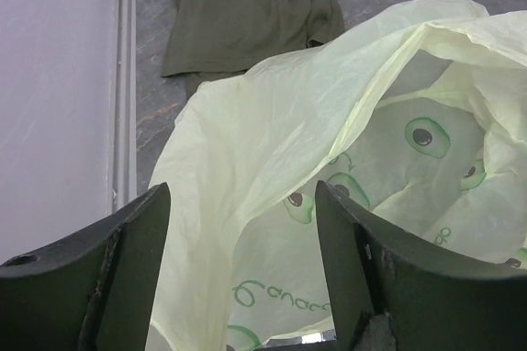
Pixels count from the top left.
The bag at pixel <314, 163> lies roughly 9.9 centimetres from the fingertips.
